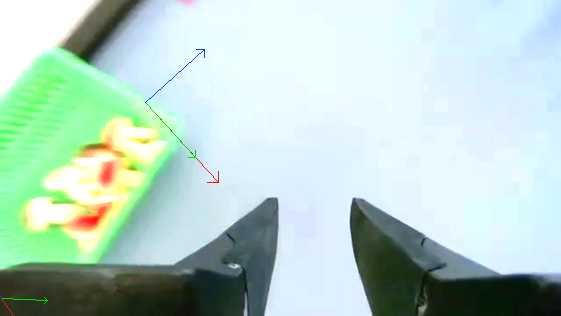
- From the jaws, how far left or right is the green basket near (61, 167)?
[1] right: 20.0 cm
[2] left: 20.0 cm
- 2
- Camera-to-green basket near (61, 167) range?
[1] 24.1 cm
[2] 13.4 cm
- 1
